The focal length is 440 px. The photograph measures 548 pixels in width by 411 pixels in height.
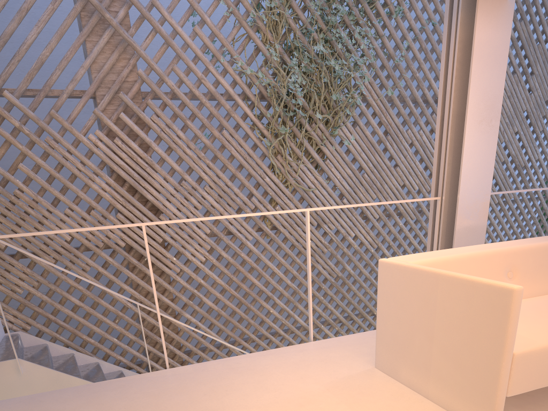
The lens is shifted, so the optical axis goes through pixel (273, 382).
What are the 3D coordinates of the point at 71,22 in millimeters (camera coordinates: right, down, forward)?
(-1013, -1807, 2208)

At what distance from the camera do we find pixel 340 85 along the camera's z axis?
116 inches

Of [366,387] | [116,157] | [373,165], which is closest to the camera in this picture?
[366,387]

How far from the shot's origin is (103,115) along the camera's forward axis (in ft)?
7.70

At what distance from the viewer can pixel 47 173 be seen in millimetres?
3616

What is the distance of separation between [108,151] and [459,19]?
5.87 feet

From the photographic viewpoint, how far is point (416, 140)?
3279mm

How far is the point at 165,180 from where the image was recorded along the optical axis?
2.64 m

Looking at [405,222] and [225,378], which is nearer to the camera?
[225,378]

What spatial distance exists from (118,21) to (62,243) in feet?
3.85

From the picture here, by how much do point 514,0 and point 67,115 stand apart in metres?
3.33

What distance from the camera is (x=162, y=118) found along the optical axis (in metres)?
2.48

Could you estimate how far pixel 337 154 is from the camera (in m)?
3.03

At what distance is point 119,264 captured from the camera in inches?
104

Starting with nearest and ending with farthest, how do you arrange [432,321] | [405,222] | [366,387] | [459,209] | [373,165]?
[432,321]
[366,387]
[459,209]
[373,165]
[405,222]

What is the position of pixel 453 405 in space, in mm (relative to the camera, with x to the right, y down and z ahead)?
(460, 60, 1127)

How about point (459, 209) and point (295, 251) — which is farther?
point (295, 251)

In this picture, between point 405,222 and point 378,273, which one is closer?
point 378,273

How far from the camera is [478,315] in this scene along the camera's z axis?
3.24 feet

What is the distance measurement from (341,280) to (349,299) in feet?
5.02

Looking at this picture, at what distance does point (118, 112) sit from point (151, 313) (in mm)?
1132

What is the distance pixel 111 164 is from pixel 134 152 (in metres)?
0.14

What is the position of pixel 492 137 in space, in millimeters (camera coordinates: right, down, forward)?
(787, -883, 1584)
